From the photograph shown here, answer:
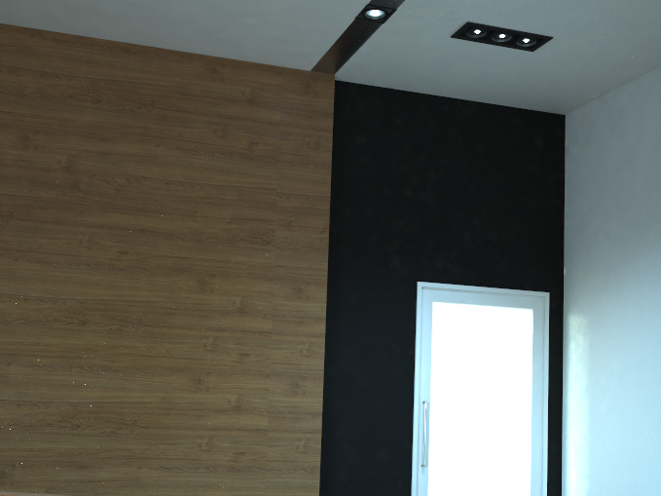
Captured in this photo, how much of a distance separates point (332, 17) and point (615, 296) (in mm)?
3000

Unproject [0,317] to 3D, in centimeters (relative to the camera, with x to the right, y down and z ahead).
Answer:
(-224, 47, 575)

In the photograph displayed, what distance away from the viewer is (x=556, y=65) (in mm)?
6536

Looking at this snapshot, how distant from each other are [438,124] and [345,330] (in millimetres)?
1894

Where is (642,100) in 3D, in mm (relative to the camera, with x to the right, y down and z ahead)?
(2330, -1093, 6640)

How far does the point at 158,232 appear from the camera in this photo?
6196 mm

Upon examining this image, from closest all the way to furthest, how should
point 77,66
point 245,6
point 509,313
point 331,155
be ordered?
point 245,6, point 77,66, point 331,155, point 509,313

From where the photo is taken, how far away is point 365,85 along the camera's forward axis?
23.0 feet

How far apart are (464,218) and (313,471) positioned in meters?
2.39

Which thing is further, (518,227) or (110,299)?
(518,227)

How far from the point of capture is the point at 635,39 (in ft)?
19.8

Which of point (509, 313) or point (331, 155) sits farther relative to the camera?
point (509, 313)

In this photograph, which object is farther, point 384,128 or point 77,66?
point 384,128

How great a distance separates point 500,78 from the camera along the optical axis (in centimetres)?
681

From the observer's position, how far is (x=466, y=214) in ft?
23.4

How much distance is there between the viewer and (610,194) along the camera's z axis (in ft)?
22.5

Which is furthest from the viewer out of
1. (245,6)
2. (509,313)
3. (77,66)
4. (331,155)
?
(509,313)

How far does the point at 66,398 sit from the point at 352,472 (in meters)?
2.21

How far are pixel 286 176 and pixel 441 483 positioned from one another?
106 inches

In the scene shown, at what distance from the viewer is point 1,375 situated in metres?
5.70

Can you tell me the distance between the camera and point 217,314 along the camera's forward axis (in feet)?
20.5

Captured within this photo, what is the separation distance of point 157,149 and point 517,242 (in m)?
3.05

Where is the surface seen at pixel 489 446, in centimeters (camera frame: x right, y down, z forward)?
(128, 161, 692)
